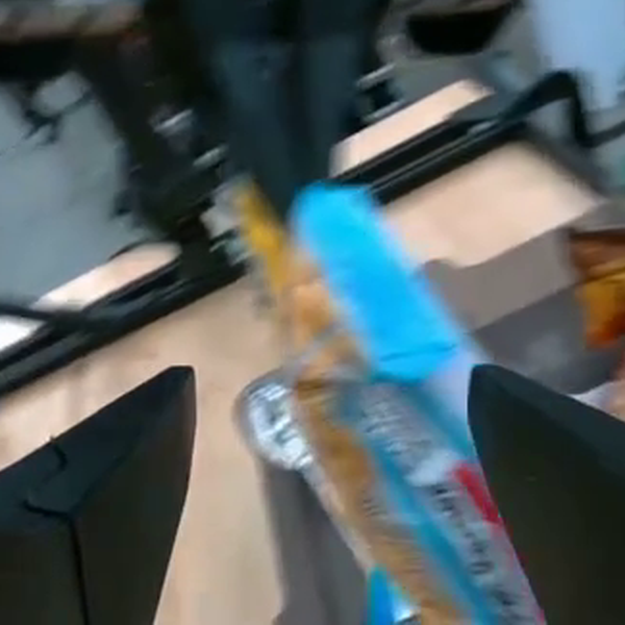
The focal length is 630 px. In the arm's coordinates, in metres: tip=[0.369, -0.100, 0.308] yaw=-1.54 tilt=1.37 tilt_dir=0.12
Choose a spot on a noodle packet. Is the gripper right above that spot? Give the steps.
Noodle packet: at (393, 422)
Going straight down, the gripper lands at: (401, 520)
Offset right in the picture ≈ 0.005 m
Offset up in the picture ≈ 0.010 m
Picture right, in the arm's axes = (cos(yaw), sin(yaw)) = (cos(-1.54), sin(-1.54)) = (0.031, -1.000)
Picture up, in the arm's axes = (-sin(yaw), cos(yaw)) = (1.000, 0.031)
Move = offset right · picture right + offset up · picture up = 0.005 · (0.031, -1.000) + 0.010 · (1.000, 0.031) = (0.010, -0.005) m
Goal = tip + move = (0.369, -0.100) + (0.010, -0.005) = (0.379, -0.105) m
Distance to move = √(0.010² + (-0.005)²) = 0.011 m
Lined up (within 0.02 m)? 0.011 < 0.02, so yes
